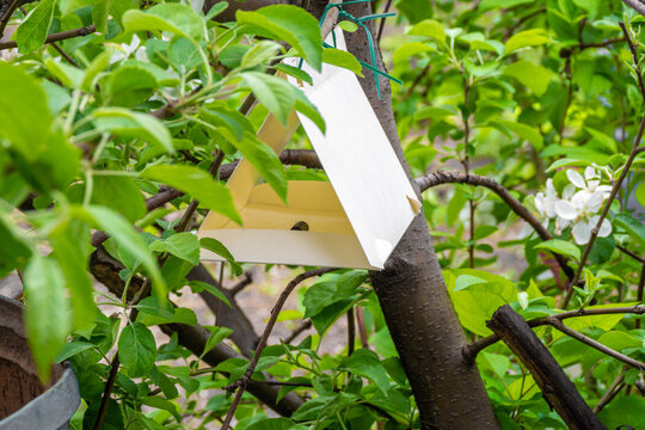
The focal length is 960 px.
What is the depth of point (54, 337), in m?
0.54
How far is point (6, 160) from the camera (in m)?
0.58
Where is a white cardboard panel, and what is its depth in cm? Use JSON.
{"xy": [360, 161], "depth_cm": 87.8}
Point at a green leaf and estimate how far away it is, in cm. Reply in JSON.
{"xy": [45, 313], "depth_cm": 53.9}
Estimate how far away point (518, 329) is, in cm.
93.2
